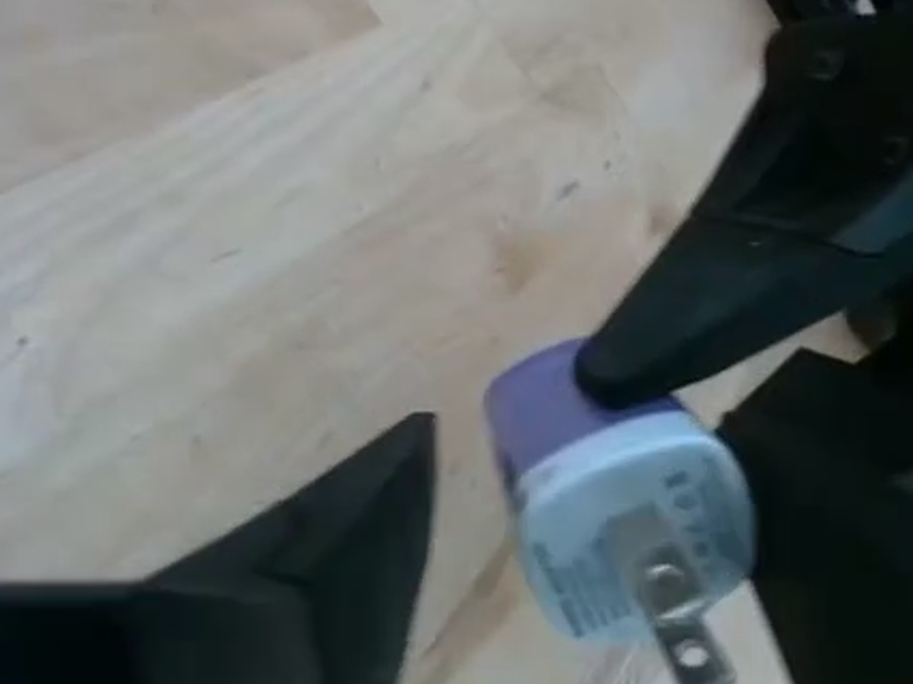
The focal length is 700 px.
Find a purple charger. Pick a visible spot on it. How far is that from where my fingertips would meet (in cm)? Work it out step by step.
Where the fingertips would meet: pixel (573, 435), depth: about 11.0 cm
Purple charger: pixel (616, 515), depth: about 8.5 cm
Forward = object depth - fingertip depth = 8.5 - 11.0 = -2.5 cm
Right of the fingertips: about 0.3 cm
Down from the fingertips: about 0.5 cm
Distance = sqrt(forward^2 + right^2 + down^2) = sqrt((-2.5)^2 + 0.3^2 + 0.5^2) = 2.6 cm
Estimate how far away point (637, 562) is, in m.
0.086
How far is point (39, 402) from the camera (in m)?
0.134
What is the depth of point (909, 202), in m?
0.094
